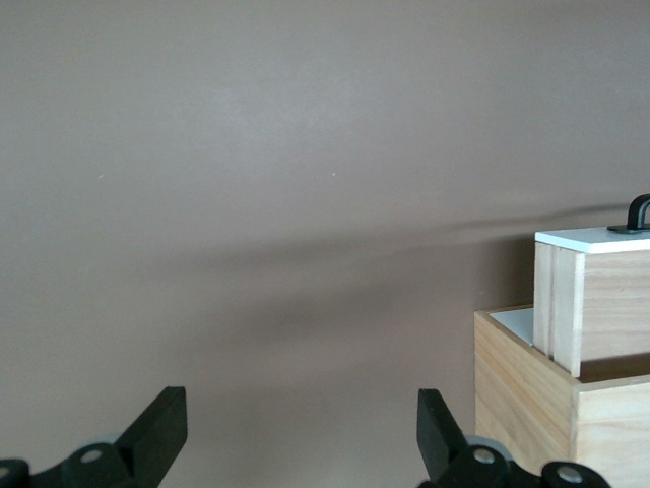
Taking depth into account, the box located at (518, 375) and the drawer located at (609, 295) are 12.9 cm apart.
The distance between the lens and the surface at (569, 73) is 48.4 cm.
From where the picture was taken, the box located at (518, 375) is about 44.1 cm away.
